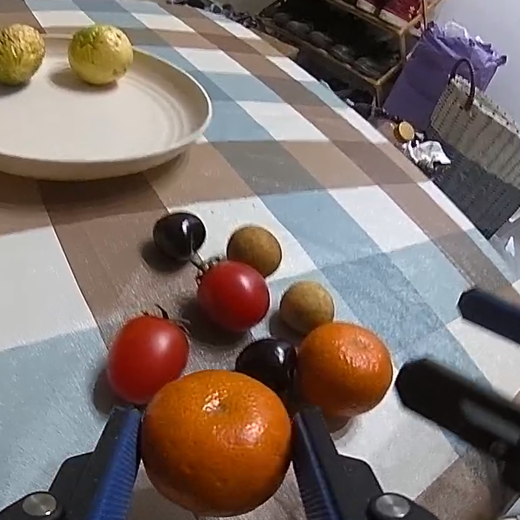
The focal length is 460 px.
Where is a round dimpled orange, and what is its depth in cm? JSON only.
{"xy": [217, 444], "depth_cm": 10.6}
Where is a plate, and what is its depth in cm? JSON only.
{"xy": [65, 118], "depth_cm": 27.6}
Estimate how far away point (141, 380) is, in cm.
15.5
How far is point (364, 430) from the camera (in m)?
0.19
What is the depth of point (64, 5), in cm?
46.4
